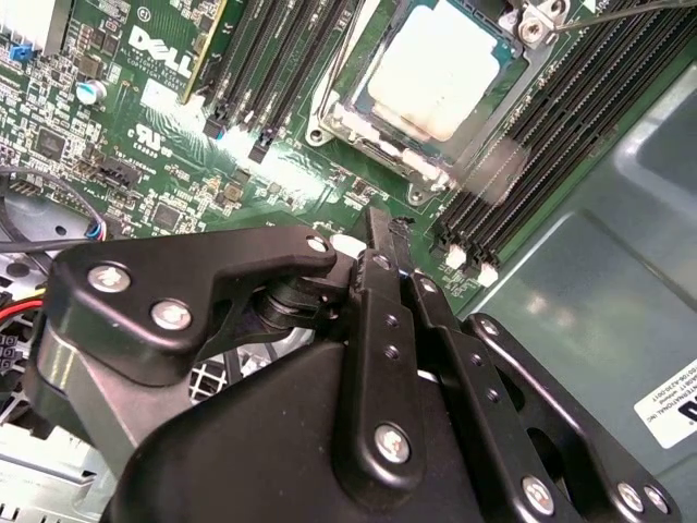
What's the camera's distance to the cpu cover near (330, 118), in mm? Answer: The camera is separated from the cpu cover near (330, 118) by 185mm.
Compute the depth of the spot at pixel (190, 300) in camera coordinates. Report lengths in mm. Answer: From the lens, the spot at pixel (190, 300) is about 74mm away.
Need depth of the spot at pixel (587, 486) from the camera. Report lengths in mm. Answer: From the lens, the spot at pixel (587, 486) is about 84mm away.
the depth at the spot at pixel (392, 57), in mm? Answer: From the viewpoint of this photo, the spot at pixel (392, 57) is 170mm away.
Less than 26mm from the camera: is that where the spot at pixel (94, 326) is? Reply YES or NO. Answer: NO
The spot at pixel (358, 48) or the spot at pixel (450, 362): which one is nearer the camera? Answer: Comparing how far the spot at pixel (358, 48) and the spot at pixel (450, 362) are from the camera, the nearer is the spot at pixel (450, 362).
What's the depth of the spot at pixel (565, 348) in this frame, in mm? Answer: In camera coordinates, the spot at pixel (565, 348) has a depth of 173mm.
